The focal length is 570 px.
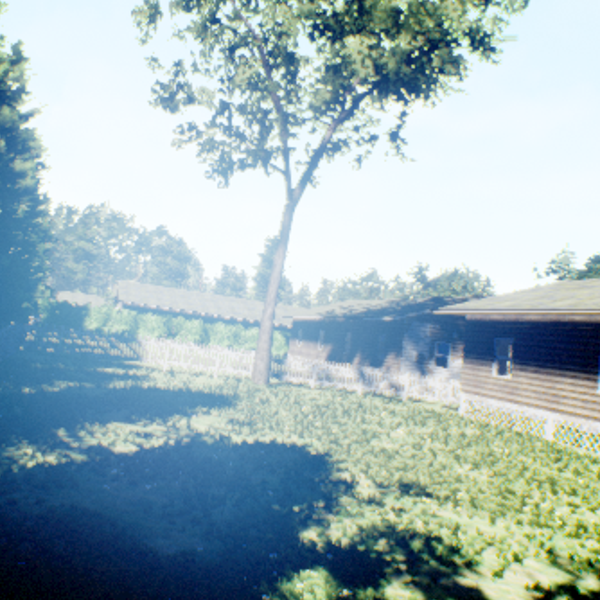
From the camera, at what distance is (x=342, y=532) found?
720 cm

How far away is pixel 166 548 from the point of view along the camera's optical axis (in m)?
5.72

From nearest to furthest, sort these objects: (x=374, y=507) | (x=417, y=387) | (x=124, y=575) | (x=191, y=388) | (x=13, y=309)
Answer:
1. (x=124, y=575)
2. (x=374, y=507)
3. (x=191, y=388)
4. (x=13, y=309)
5. (x=417, y=387)

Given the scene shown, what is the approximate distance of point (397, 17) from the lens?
23.8 m

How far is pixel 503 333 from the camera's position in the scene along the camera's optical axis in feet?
80.5

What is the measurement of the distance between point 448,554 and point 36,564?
4727 millimetres

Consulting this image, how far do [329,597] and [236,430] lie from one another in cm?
801

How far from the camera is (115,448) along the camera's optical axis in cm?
944

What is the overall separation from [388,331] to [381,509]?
28.7 m

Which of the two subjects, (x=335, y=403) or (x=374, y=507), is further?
(x=335, y=403)

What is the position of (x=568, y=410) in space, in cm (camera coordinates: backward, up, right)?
(-2116, -358, 874)

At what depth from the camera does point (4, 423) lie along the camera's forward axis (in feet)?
31.2

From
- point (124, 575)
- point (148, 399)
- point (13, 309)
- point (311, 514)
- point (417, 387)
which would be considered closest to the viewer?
point (124, 575)

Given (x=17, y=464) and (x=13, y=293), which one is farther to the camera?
(x=13, y=293)

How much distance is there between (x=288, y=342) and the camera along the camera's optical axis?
55.7 m

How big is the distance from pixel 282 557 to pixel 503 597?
7.39 ft

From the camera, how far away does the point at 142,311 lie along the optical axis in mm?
54166

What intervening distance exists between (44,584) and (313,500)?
4.67 metres

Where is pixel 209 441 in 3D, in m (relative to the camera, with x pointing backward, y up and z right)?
(-11.40, -2.74, -1.84)

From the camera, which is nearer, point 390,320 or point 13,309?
point 13,309

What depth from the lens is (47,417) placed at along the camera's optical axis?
10.6m

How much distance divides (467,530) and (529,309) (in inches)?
561

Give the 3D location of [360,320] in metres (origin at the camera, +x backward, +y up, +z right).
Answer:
(-40.87, -1.30, 3.86)
